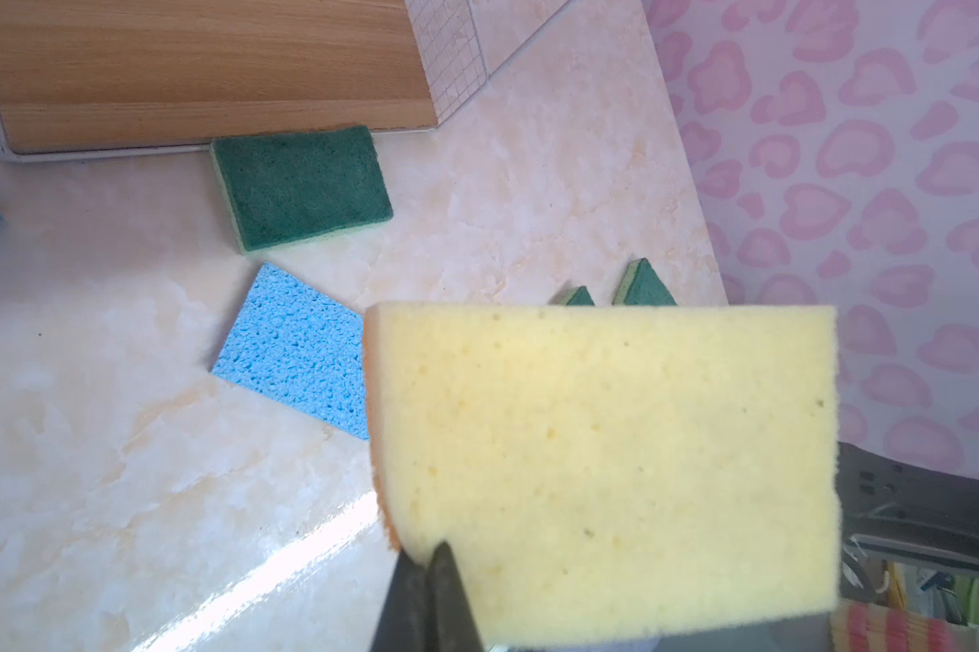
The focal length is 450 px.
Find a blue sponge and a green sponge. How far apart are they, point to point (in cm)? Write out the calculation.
Blue sponge: pixel (293, 345), depth ~ 30.0 cm
Green sponge: pixel (302, 185), depth ~ 31.1 cm
Offset across the image ~ 10.2 cm
Depth offset = 31.1 - 30.0 = 1.1 cm
Straight-line distance = sqrt(offset across the image**2 + depth offset**2) = sqrt(10.2**2 + 1.1**2) = 10.3 cm
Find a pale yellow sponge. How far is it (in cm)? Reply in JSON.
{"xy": [611, 448], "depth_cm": 10.0}
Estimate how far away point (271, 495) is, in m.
0.292
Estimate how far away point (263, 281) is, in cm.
29.4
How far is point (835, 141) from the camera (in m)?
0.570
